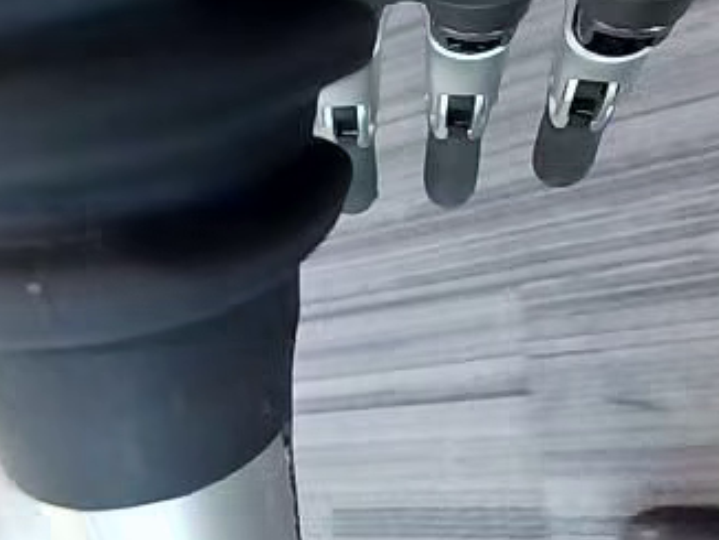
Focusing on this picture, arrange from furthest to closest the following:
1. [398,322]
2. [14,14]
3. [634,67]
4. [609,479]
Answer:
[398,322], [609,479], [634,67], [14,14]

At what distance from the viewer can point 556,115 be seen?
0.543 ft

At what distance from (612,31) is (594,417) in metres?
0.493

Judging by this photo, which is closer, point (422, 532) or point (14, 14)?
point (14, 14)

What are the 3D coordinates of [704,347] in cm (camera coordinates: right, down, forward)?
(27.9, 6.3, 53.8)

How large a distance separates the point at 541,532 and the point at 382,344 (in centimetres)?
22.8

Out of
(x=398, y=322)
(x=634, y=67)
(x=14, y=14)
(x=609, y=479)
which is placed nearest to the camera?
(x=14, y=14)

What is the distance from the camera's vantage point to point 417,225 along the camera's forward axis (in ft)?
2.207

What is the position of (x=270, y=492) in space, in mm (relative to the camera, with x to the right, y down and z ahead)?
(-11, 27, 78)

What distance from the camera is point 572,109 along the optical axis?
16.1cm

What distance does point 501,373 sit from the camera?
1.984ft

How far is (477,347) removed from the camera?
0.620 meters

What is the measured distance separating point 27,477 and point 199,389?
23 mm

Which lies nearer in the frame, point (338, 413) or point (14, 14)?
point (14, 14)

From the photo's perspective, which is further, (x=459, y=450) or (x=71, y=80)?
(x=459, y=450)

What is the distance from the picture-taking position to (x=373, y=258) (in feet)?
2.260

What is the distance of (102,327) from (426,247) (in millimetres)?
614

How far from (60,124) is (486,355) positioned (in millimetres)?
592

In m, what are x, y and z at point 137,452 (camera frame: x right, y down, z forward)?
(-0.022, 0.019, 0.066)

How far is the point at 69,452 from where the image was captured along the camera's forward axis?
0.215 feet

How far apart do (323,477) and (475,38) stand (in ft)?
1.918

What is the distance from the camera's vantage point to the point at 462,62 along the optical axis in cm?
15.6

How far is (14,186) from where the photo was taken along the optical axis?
4.9cm
